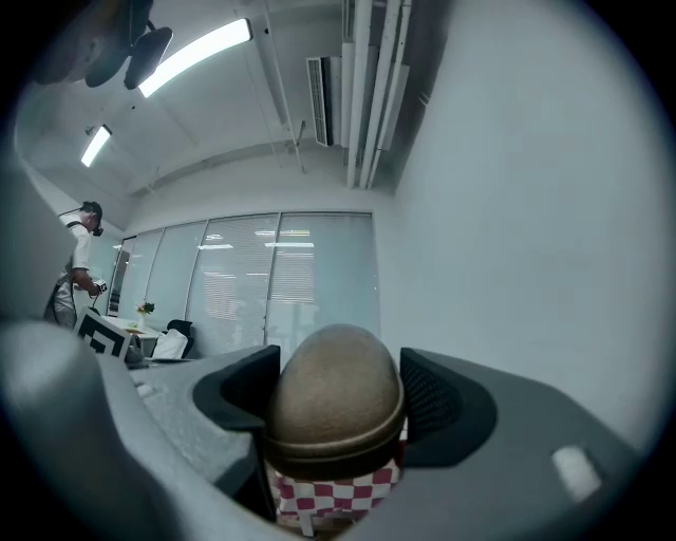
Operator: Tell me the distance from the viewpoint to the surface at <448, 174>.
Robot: It's roughly 820 millimetres from the lens.
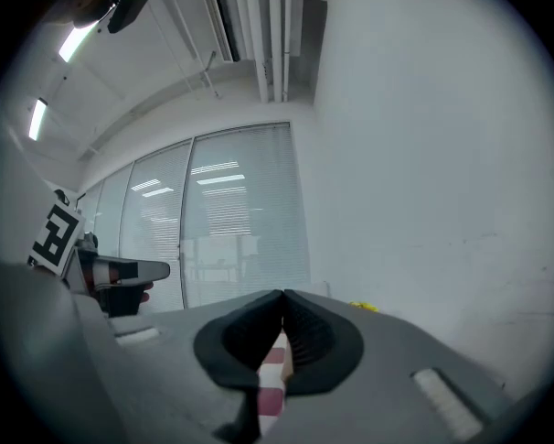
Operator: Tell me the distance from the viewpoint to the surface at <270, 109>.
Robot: It's roughly 1305 millimetres from the lens.
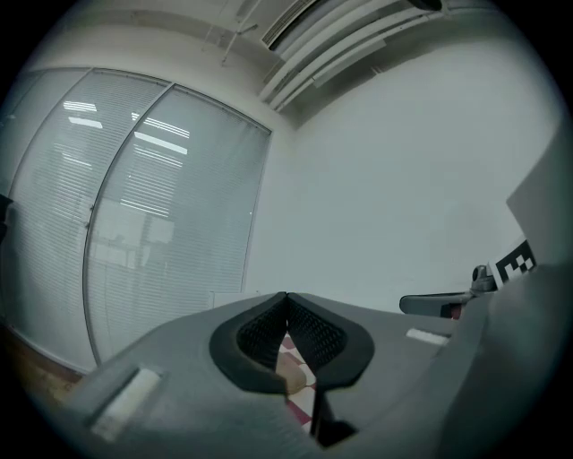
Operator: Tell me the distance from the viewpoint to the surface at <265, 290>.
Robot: It's roughly 1020 millimetres from the lens.
